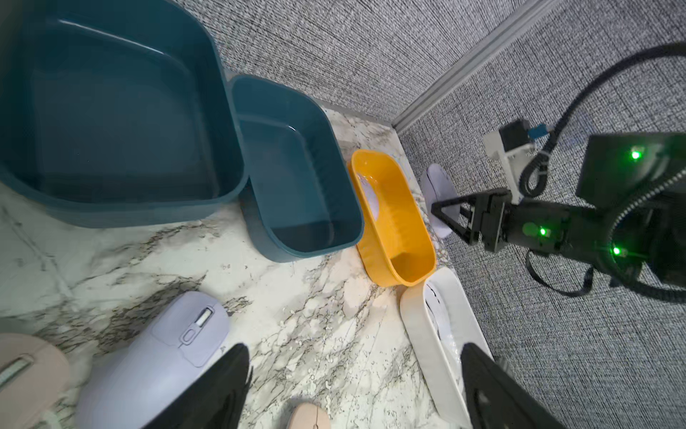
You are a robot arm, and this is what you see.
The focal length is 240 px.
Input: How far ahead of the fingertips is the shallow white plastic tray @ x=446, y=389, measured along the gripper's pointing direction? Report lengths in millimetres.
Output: 160mm
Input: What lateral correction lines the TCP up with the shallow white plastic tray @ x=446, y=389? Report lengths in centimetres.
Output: Right 15.2cm
